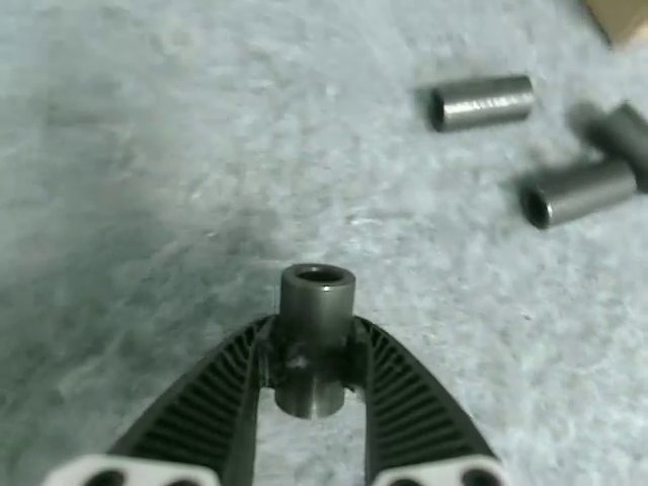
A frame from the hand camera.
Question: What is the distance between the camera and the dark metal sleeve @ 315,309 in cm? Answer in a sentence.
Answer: I'd estimate 10.5 centimeters.

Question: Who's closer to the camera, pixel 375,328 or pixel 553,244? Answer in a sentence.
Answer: It's pixel 375,328.

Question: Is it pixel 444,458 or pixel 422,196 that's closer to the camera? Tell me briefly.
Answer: Closer: pixel 444,458

